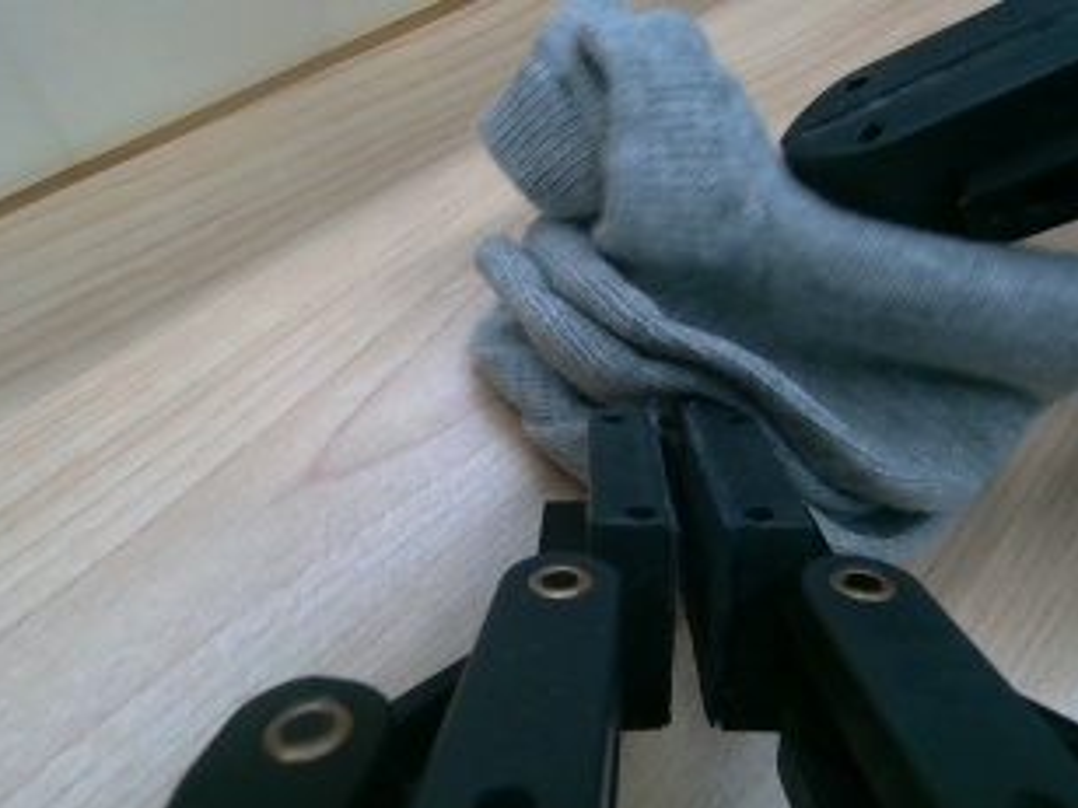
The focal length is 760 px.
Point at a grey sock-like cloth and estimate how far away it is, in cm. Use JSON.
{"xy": [691, 285], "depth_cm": 9.2}
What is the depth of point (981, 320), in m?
0.09
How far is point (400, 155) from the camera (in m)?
0.16
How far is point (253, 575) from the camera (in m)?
0.11
